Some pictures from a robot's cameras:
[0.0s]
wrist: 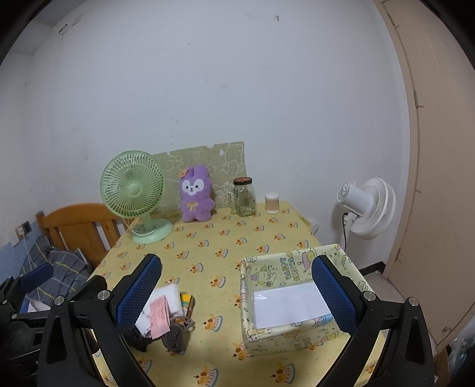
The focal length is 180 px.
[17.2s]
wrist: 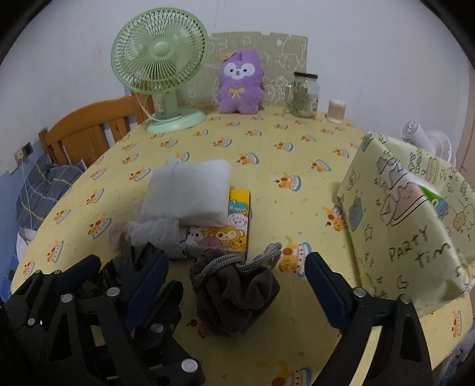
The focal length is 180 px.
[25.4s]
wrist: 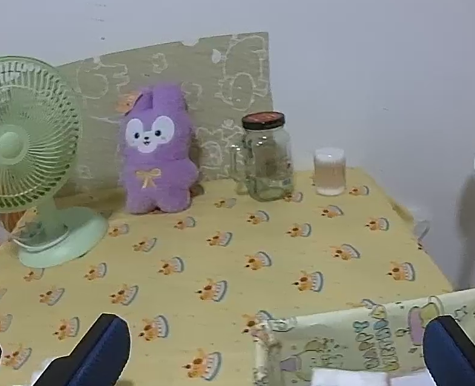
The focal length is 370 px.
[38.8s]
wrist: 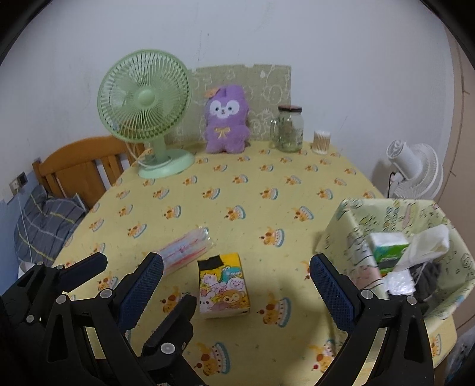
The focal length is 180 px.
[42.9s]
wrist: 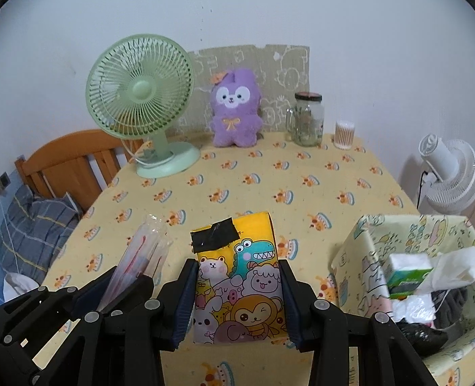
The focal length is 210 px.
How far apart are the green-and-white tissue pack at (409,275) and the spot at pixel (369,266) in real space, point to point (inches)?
They're about 2.4 inches apart.

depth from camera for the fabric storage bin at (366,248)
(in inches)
It's about 5.6 inches away.

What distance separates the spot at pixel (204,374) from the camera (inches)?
Roughly 5.6 inches.

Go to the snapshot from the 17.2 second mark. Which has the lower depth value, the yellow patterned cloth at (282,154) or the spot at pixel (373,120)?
The yellow patterned cloth at (282,154) is closest.

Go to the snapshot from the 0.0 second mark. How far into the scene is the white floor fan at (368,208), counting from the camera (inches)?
Estimated at 24.7 inches.

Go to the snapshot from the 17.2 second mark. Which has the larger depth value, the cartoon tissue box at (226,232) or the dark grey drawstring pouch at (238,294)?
That would be the cartoon tissue box.

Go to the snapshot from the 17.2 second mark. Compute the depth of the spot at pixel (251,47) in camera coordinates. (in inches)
Around 16.7 inches.

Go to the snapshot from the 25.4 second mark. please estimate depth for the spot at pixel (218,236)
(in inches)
About 21.7 inches.

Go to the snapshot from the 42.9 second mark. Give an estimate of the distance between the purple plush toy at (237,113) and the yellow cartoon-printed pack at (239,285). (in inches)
roughly 18.6 inches

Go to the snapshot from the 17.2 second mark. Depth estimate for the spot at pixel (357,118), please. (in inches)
About 20.9 inches.

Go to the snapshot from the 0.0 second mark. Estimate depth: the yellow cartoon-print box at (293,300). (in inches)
I'd estimate 12.0 inches.

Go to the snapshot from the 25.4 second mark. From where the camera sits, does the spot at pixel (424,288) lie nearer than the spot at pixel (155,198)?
Yep.

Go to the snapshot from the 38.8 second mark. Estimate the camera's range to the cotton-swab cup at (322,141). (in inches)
Roughly 19.4 inches.

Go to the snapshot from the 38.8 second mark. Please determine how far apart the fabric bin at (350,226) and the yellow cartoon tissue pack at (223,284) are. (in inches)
Roughly 5.5 inches in a straight line.

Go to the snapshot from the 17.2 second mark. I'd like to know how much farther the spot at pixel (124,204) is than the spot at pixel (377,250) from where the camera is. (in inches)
4.4 inches behind.

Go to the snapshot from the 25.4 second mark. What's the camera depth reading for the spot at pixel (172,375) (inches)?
12.9 inches from the camera.

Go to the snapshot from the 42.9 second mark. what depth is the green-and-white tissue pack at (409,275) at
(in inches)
Its depth is about 5.3 inches.

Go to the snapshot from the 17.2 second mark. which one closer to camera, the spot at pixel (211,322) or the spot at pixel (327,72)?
The closer one is the spot at pixel (211,322).

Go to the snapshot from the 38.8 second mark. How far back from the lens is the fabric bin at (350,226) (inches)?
It's 5.5 inches away.

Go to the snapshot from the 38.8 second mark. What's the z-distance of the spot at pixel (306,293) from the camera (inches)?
Looks like 7.3 inches.

